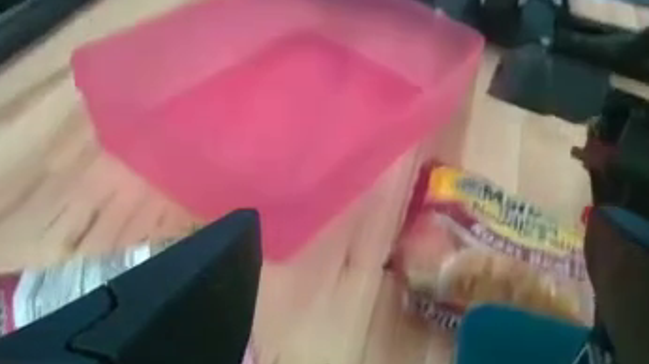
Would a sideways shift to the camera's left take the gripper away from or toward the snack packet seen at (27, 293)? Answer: toward
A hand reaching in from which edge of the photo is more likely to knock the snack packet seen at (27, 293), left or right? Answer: left
